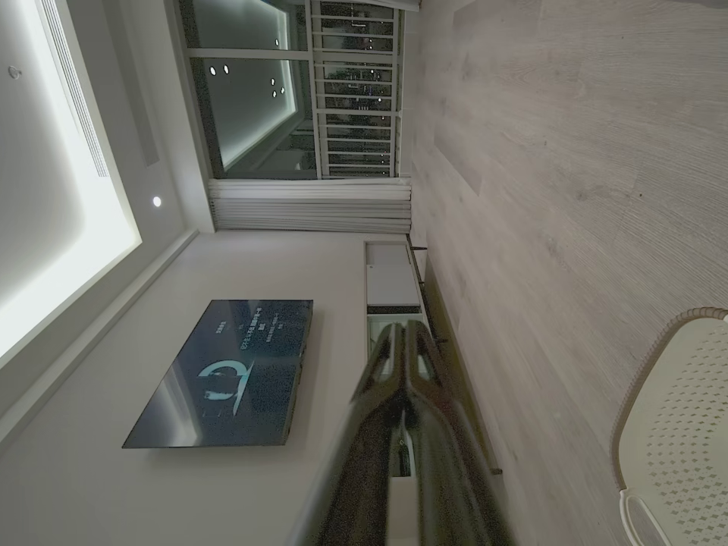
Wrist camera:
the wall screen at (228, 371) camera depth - 2.29 meters
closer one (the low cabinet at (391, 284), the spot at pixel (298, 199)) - the low cabinet at (391, 284)
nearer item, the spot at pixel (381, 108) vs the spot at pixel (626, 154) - the spot at pixel (626, 154)
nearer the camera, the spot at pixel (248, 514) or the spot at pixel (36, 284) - the spot at pixel (248, 514)
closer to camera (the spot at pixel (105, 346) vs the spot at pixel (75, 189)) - the spot at pixel (105, 346)
